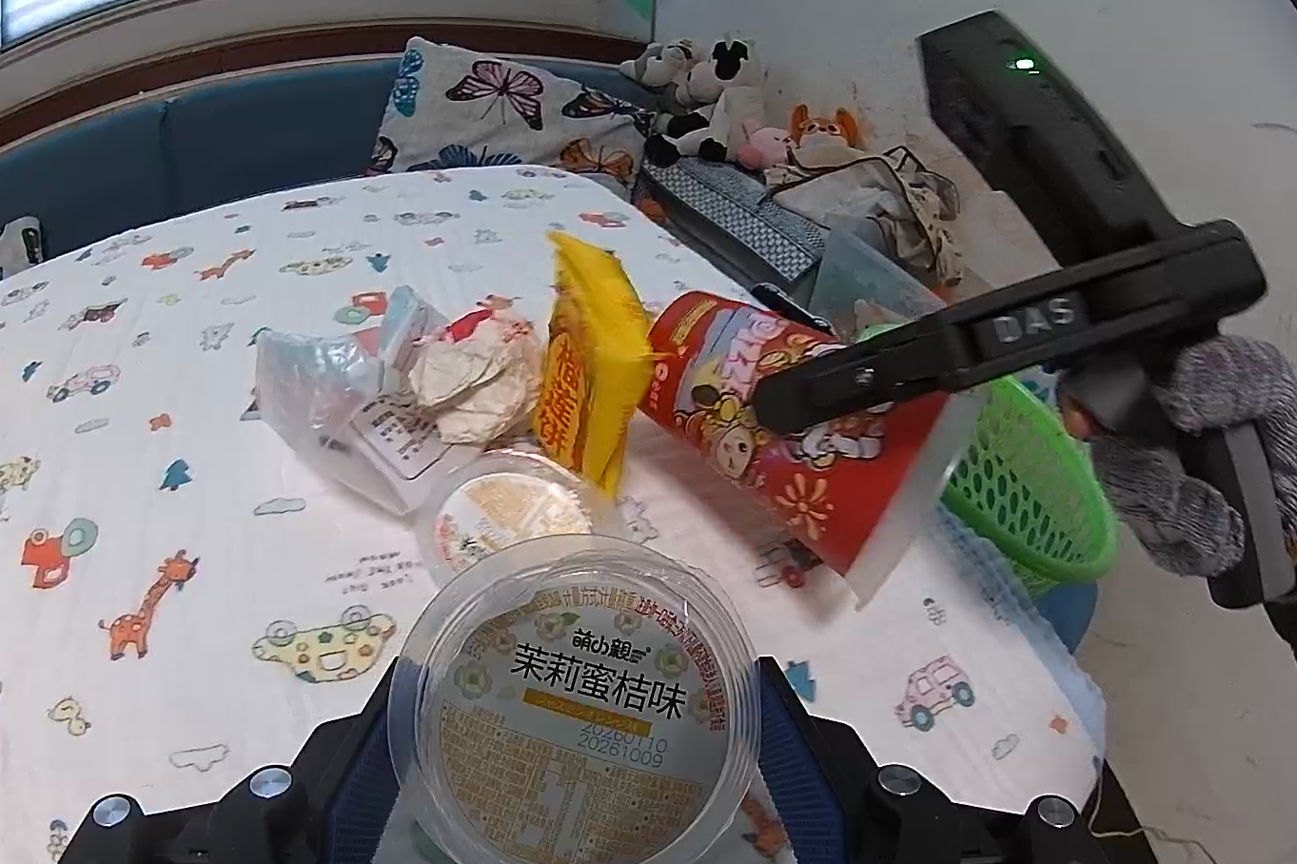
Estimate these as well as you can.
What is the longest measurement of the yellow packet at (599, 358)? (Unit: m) 0.088 m.
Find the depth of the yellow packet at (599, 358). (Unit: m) 0.189 m.
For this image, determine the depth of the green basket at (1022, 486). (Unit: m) 0.440 m.
